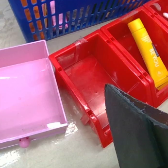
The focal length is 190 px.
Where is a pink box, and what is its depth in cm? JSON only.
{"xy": [17, 99], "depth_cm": 38.1}
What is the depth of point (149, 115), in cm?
8.5
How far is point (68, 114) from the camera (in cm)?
37.2
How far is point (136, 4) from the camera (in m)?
0.466
